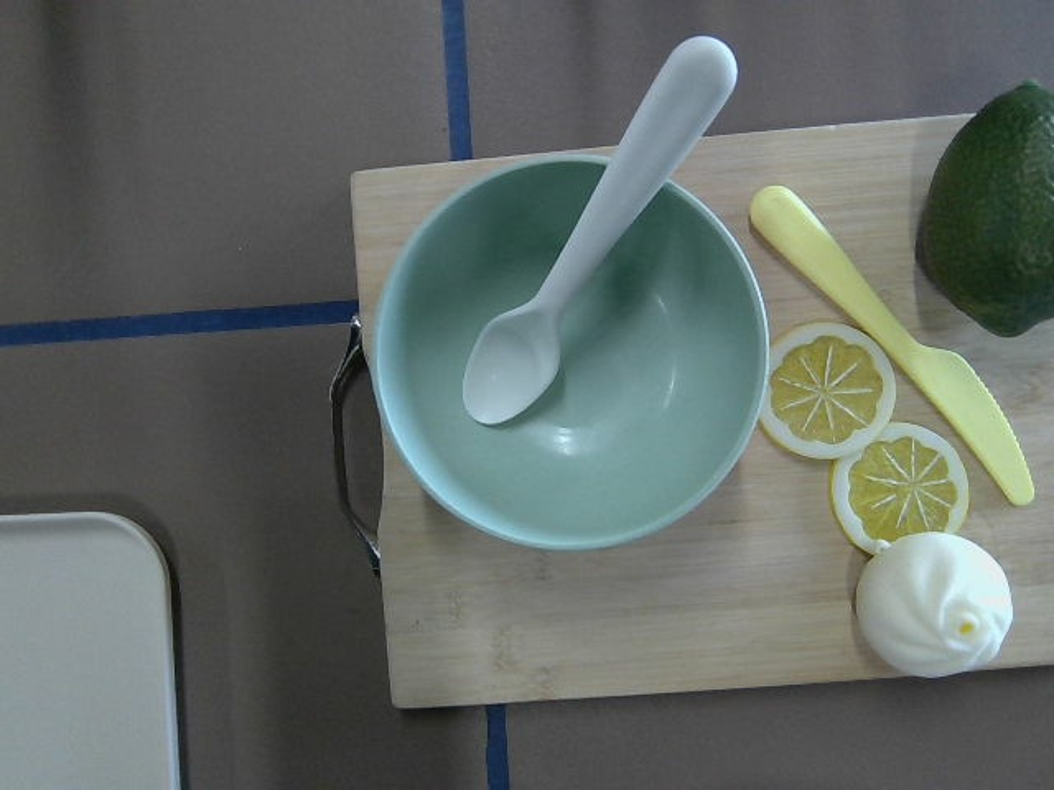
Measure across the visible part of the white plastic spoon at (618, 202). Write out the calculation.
Physical size ≈ 16.1 cm
Edge pixels: (474, 419), (724, 45)
Size in pixels = √((724 − 474)² + (419 − 45)²) = 450 px
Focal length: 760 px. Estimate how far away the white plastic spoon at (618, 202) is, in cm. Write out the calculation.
Depth = focal length × physical size / size in pixels = 760 × 16.1 / 450 = 27.2 cm
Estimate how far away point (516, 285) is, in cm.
30.8
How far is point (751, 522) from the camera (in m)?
0.330
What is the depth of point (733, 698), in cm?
34.2
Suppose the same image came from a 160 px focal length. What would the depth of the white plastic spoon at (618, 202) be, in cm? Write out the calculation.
Depth = focal length × physical size / size in pixels = 160 × 16.1 / 450 = 5.7 cm
